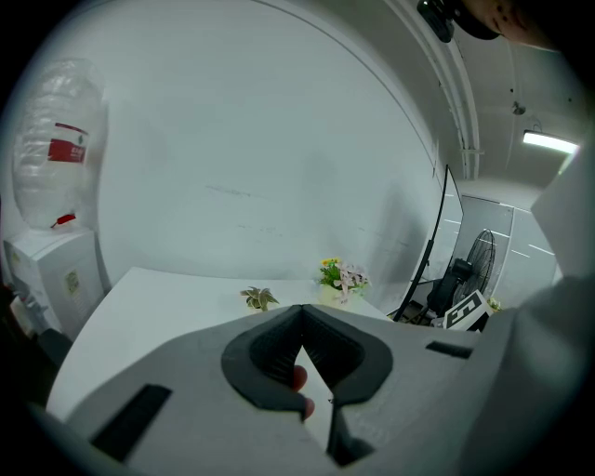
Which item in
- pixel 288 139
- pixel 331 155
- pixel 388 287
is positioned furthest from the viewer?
pixel 388 287

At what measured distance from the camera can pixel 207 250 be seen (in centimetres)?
46.1

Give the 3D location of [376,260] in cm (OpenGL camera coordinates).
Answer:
(61.3, -18.6, -101.5)

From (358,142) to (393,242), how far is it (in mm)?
868

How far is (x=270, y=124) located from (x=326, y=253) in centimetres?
64.6

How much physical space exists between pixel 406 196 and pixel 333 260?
1.060 m

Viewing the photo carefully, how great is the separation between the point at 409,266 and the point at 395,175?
1256 mm

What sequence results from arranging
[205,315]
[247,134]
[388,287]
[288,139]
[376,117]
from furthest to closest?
[388,287] > [376,117] > [288,139] > [247,134] > [205,315]

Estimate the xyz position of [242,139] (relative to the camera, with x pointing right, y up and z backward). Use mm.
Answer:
(-201, 345, -419)

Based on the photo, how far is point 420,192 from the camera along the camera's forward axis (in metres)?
1.185

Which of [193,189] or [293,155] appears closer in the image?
[193,189]

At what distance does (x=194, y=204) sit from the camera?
0.405m

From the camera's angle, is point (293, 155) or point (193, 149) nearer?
point (193, 149)

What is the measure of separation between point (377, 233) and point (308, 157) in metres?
0.716

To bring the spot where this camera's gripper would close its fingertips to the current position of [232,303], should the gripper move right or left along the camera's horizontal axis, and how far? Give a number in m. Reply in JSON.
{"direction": "left", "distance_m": 0.198}

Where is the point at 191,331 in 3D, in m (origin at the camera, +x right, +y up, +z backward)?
(-0.233, -0.204, -0.224)

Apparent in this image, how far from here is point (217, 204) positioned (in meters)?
0.442

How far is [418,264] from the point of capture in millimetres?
1741

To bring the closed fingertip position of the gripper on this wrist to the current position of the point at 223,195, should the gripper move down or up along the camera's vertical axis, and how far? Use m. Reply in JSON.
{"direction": "up", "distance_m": 0.199}

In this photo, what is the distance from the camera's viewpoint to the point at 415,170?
1.026 metres

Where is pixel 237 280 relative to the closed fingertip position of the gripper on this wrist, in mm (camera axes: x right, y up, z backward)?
(-233, -105, -368)

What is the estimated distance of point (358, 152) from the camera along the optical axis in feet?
2.176

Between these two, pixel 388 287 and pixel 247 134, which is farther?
pixel 388 287

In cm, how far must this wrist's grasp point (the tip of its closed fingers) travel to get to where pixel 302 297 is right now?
42.5

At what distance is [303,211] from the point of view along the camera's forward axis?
0.606m

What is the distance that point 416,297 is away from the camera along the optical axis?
2.380 meters

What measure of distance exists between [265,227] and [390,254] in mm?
1128
